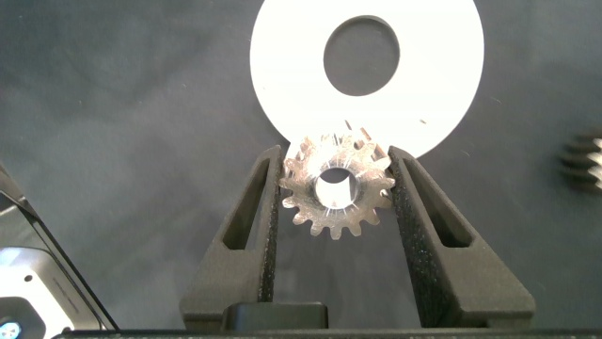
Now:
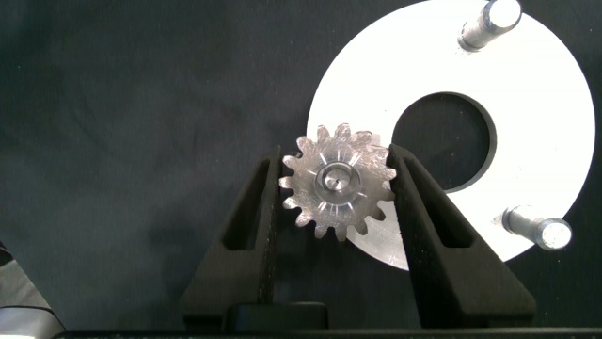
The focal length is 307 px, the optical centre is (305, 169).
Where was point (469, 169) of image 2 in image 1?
[385, 79]
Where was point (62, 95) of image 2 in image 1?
[57, 40]
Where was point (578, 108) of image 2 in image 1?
[462, 22]
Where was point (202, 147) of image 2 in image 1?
[172, 76]
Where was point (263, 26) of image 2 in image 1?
out of view
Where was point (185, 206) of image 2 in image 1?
[158, 128]
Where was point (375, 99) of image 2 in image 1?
[305, 23]
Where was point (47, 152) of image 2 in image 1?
[44, 89]
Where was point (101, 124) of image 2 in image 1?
[89, 63]
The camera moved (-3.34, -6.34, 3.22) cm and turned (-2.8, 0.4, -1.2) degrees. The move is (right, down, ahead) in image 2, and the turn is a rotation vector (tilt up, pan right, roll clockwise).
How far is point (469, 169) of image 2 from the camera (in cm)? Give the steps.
Match in image 1: (385, 79)
Lens distortion: small
Corrected for the turn = (385, 79) rotated by (2.8, -0.4, 1.2) degrees = (386, 64)
Disparity in y = 64 - 169 = -105 px
Pixels from centre = 64 - 169 = -105 px
Depth = (focal length * move down - pixels from centre * move ahead) / disparity = (307 * (-6.34) - (-105) * 3.22) / (-105) = (-1946.38 - (-338.1)) / (-105) = -1608.28 / (-105) = 15.3 cm
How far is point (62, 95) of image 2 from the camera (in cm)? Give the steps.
Match in image 1: (57, 40)
Lens distortion: small
Corrected for the turn = (57, 40) rotated by (2.8, -0.4, 1.2) degrees = (51, 16)
Disparity in y = 16 - 95 = -79 px
Pixels from centre = 16 - 169 = -153 px
Depth = (focal length * move down - pixels from centre * move ahead) / disparity = (307 * (-6.34) - (-153) * 3.22) / (-79) = (-1946.38 - (-492.66)) / (-79) = -1453.72 / (-79) = 18.4 cm
